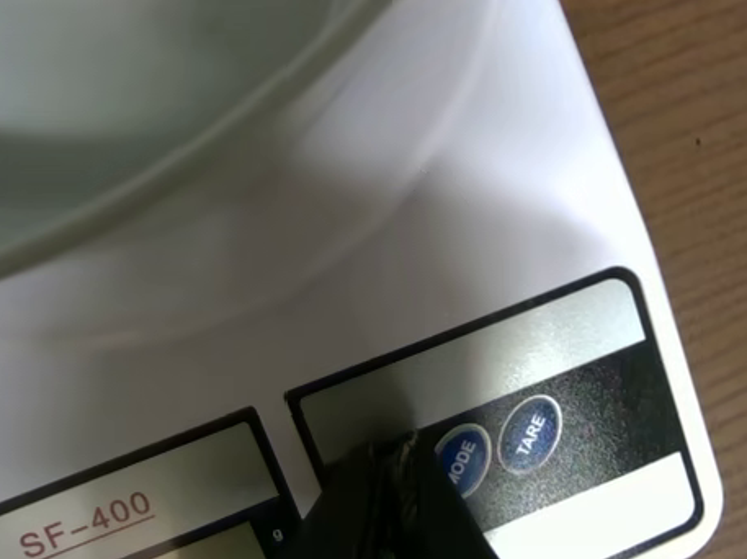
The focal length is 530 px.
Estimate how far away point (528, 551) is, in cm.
10.1
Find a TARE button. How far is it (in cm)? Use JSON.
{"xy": [530, 435], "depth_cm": 9.9}
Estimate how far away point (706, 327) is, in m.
0.121
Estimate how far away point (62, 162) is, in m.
0.094
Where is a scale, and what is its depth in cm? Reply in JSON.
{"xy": [105, 448], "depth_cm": 9.0}
